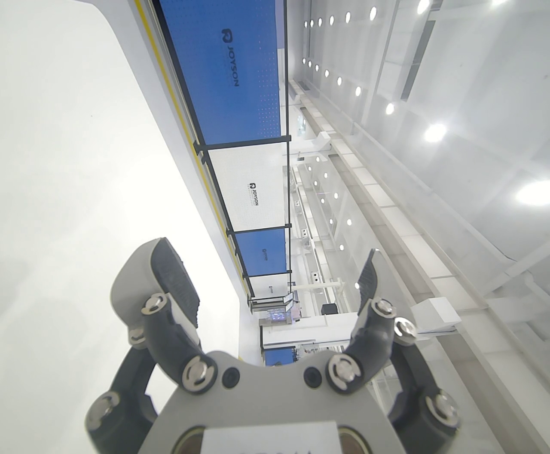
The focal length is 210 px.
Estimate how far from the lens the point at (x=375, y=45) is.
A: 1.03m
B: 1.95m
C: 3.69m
C
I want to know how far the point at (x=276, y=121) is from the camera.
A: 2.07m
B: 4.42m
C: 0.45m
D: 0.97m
A
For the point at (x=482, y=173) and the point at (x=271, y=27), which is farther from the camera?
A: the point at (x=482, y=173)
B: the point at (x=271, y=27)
A
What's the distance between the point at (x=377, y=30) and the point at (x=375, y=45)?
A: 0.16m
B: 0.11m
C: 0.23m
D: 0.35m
C
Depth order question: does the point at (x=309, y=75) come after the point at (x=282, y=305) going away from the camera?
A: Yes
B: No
A
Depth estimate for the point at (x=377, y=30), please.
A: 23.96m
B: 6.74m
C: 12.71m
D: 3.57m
D
